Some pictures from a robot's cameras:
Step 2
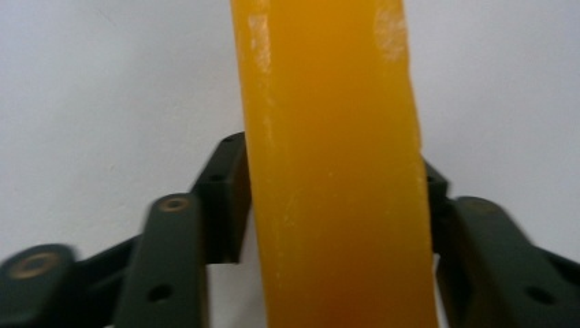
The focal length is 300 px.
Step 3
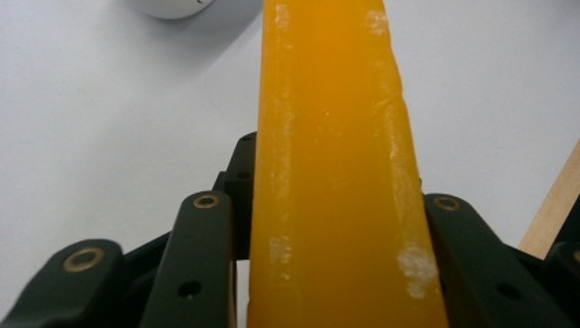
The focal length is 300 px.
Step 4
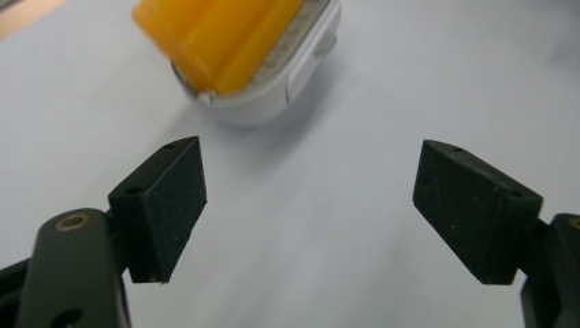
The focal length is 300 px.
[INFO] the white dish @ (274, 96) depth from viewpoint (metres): 0.187
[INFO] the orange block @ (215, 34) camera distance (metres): 0.173
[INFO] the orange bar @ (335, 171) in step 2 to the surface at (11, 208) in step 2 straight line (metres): 0.132
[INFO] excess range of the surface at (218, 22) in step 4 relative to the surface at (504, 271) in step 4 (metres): 0.095
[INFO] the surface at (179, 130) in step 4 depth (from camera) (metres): 0.219
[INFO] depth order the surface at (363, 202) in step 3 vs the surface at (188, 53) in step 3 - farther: surface at (188, 53) in step 3
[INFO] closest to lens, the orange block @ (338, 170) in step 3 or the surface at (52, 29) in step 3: orange block @ (338, 170) in step 3
